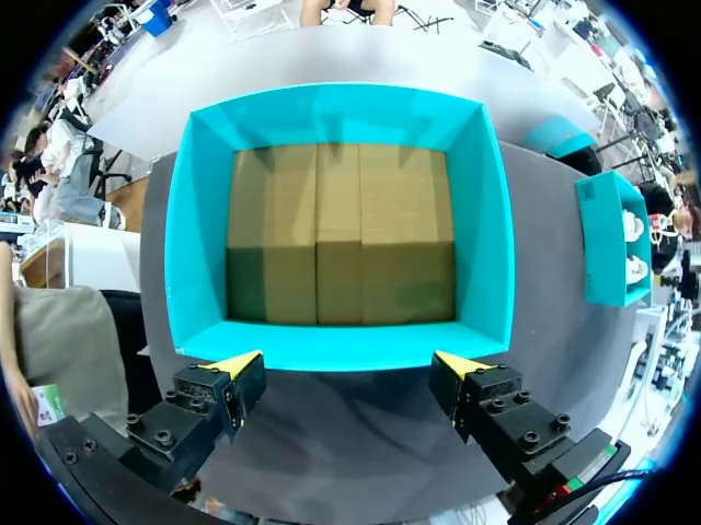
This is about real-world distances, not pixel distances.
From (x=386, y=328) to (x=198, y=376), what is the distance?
275 mm

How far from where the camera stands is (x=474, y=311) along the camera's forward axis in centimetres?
27.1

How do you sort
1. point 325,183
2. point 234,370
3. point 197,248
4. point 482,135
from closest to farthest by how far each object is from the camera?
point 234,370 < point 482,135 < point 197,248 < point 325,183

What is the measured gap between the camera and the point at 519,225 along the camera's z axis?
33.9cm

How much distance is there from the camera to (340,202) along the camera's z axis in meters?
0.329

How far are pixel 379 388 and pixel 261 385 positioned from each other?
0.293 m

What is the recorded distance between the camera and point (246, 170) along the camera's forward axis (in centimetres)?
32.7

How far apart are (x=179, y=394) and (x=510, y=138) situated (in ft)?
5.113

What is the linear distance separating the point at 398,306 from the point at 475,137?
0.261 meters

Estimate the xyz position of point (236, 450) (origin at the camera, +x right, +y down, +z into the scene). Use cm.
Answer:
(-24.1, 39.0, 33.6)

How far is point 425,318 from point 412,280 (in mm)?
62

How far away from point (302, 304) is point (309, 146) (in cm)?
24.5

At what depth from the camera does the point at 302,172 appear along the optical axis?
1.074 ft

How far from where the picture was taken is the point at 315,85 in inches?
7.81

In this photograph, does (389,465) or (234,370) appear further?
(389,465)

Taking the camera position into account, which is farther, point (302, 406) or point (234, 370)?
point (302, 406)

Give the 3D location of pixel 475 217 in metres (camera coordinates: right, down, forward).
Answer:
(0.165, -0.066, 0.264)

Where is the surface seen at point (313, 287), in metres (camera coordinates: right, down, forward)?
(-0.050, 0.028, 0.329)

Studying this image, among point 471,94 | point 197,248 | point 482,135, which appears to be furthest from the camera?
point 471,94

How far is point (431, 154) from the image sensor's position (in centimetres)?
32.9

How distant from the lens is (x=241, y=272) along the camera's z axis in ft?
1.077

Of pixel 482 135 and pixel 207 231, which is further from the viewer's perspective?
pixel 207 231

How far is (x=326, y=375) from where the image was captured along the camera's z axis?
338 millimetres
